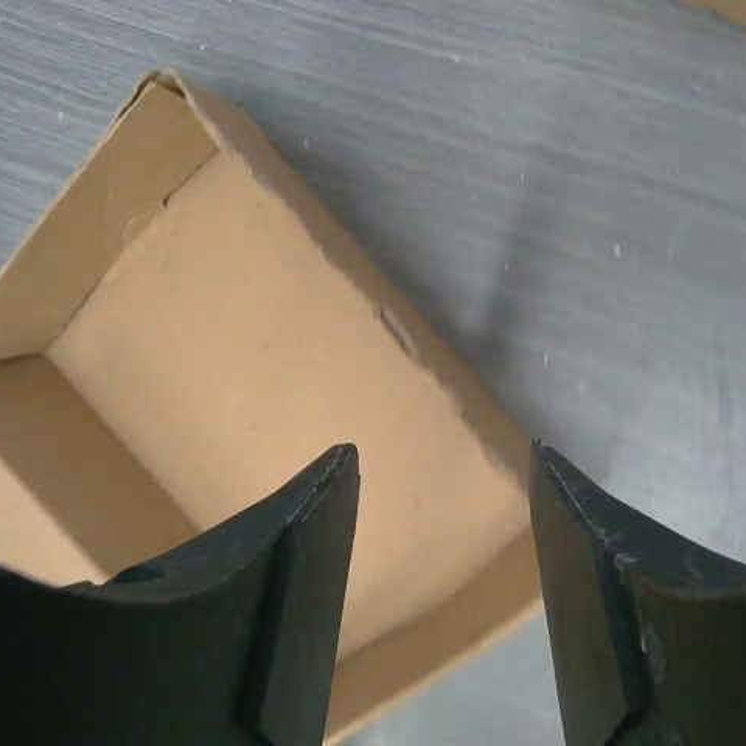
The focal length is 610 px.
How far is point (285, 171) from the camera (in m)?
0.280
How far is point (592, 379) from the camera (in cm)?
28.5
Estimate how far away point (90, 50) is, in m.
0.302
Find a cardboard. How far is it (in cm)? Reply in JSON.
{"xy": [187, 333], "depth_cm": 32.1}
